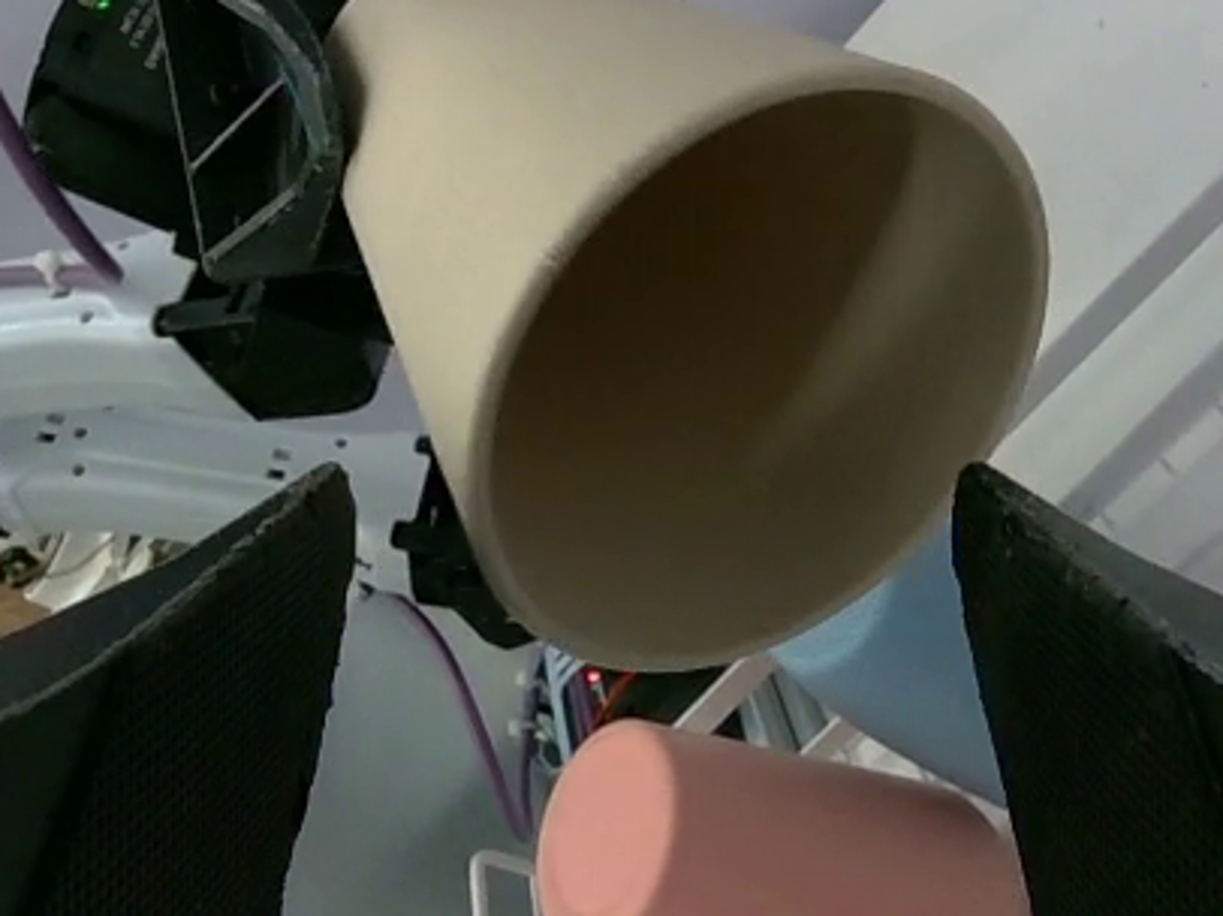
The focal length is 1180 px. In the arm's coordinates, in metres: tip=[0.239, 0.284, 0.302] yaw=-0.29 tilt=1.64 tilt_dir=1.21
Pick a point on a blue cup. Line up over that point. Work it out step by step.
Blue cup: at (890, 664)
Going straight down, the gripper lands at: (804, 584)
Error right in the image ≈ -0.071 m, after correcting for the viewing angle (in raw pixels, the point is right of the landing spot)
Error up in the image ≈ 0.067 m, after correcting for the viewing angle (in raw pixels, the point is below the landing spot)
Image right, in the arm's axes = (cos(yaw), sin(yaw)) = (cos(-0.29), sin(-0.29)) = (0.958, -0.286)
Image up, in the arm's axes = (-sin(yaw), cos(yaw)) = (0.286, 0.958)
Move = error right × image right + error up × image up = -0.071 × (0.958, -0.286) + 0.067 × (0.286, 0.958) = (-0.049, 0.084) m
Goal = tip + move = (0.239, 0.284) + (-0.049, 0.084) = (0.190, 0.368) m
Distance to move = √((-0.049)² + 0.084²) = 0.097 m
Already lined up (within 0.02 m)? 0.097 ≥ 0.02, so no
